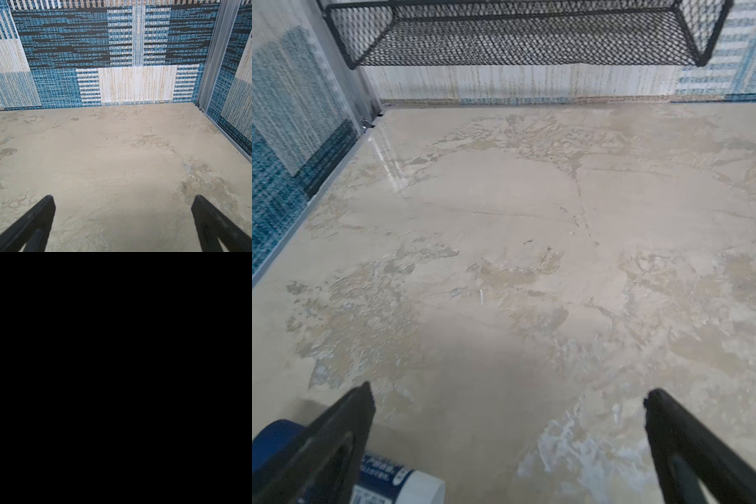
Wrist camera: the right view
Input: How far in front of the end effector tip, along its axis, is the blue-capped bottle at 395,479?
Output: The blue-capped bottle at 395,479 is 0.7 cm ahead.
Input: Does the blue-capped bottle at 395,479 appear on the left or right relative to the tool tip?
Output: Left, as far as I can tell.
